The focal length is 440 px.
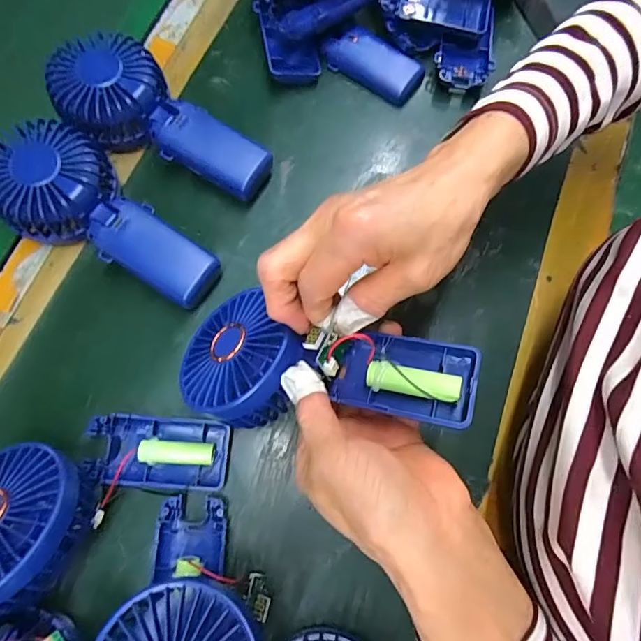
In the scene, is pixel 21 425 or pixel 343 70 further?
pixel 343 70

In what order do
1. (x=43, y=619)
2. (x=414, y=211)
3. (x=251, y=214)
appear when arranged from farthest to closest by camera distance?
(x=251, y=214)
(x=43, y=619)
(x=414, y=211)

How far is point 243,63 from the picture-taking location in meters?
0.394

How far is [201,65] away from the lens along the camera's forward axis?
38.5 centimetres

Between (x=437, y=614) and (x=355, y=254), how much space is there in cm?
15.7

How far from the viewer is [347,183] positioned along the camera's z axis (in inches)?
14.24

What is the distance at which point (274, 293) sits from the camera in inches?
8.91

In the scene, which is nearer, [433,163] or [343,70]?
[433,163]

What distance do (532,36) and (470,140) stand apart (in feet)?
0.937

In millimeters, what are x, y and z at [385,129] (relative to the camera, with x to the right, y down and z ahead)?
(56, -164, 376)

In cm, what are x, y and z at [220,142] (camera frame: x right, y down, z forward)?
(-7.7, -13.7, 33.6)

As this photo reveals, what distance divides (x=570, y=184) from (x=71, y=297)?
40.9 cm

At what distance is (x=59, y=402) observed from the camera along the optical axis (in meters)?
0.304

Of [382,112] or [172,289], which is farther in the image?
[382,112]

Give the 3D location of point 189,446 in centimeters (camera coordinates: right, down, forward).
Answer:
(-8.7, 8.4, 29.1)

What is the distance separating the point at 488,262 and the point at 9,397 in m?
0.366

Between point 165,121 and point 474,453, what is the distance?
339 millimetres

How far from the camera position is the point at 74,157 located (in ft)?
1.015

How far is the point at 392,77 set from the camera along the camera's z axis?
0.383 meters

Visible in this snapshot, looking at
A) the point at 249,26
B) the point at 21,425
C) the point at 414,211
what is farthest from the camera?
the point at 249,26

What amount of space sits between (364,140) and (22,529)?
35.6 cm

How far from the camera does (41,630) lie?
0.833 feet

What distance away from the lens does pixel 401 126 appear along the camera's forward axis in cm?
37.6
